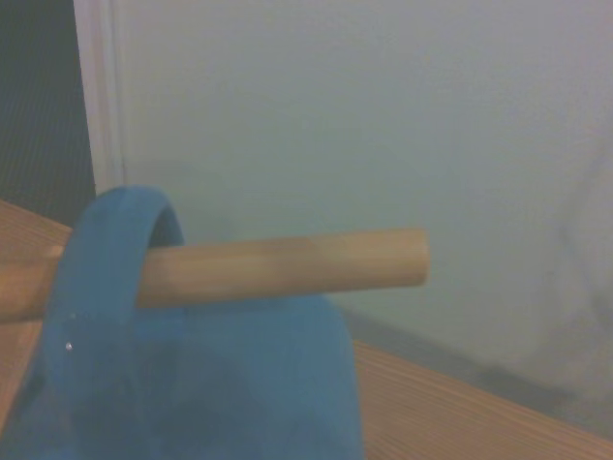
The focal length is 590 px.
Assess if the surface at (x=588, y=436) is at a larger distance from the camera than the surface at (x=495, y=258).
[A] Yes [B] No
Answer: B
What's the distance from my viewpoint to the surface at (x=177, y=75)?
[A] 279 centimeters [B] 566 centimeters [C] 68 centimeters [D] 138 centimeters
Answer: C
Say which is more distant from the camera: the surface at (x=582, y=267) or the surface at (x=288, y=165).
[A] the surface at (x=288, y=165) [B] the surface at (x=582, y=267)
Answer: A
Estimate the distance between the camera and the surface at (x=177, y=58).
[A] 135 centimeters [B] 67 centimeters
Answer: B
